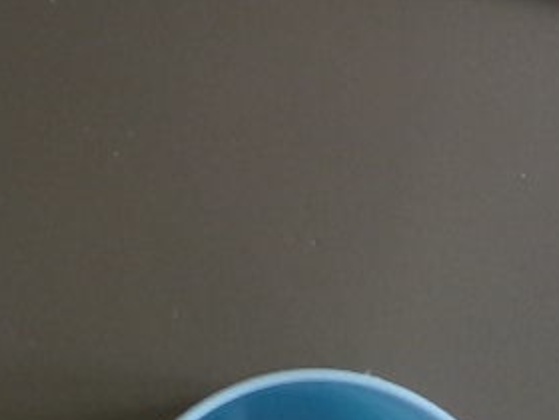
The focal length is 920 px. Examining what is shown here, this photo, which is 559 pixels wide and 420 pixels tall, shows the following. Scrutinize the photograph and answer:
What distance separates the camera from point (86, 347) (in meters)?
0.24

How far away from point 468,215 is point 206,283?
72 millimetres

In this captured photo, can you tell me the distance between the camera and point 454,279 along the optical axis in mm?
250

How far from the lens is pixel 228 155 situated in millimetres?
249

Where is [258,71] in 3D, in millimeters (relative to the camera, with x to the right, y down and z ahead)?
(-6, -38, 252)

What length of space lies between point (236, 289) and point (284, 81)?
58 mm

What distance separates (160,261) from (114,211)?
1.8 cm

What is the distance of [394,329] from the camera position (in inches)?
9.75

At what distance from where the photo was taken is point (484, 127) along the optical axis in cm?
25.4

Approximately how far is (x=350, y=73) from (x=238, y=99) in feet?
0.10

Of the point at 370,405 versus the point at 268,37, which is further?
the point at 268,37

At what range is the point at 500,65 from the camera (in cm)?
25.6

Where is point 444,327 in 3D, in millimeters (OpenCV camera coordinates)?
(43, 31, 248)

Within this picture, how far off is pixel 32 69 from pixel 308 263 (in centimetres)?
9.1

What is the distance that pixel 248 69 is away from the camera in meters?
0.25

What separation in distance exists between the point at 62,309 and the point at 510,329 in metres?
0.12

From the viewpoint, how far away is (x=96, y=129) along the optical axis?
9.74 inches

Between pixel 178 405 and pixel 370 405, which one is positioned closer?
pixel 370 405

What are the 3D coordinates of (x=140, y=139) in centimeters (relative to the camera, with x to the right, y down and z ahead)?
(-3.8, -1.9, 24.8)

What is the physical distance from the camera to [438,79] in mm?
255
